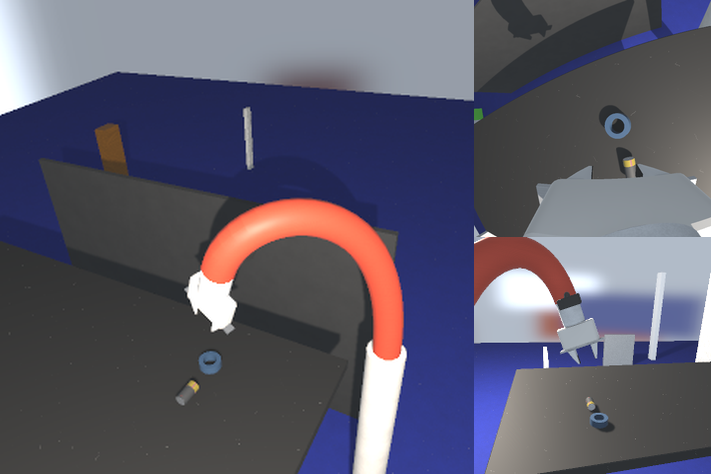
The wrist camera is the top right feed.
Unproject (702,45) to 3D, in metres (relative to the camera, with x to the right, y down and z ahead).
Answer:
(0.231, -0.155, 0.254)

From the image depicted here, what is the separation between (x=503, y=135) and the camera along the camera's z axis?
0.507 meters

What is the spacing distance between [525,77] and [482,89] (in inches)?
15.18

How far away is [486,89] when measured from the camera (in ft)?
3.629

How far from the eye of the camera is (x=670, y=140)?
11.86 inches

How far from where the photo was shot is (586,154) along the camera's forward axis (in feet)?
1.248

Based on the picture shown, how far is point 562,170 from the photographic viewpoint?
414mm

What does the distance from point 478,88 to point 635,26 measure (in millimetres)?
1219

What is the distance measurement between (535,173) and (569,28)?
679mm

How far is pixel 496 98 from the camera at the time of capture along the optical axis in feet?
5.060

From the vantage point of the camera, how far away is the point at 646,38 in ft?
2.997

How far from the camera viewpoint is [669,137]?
30.2cm

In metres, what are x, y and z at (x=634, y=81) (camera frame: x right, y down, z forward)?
(0.088, -0.079, 0.322)

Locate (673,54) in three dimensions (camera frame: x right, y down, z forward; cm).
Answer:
(16.7, -13.4, 28.3)

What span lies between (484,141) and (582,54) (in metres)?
0.851

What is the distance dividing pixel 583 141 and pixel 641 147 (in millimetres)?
138

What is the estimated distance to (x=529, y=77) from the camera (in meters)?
1.205

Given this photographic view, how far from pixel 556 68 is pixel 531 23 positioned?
24.21 inches
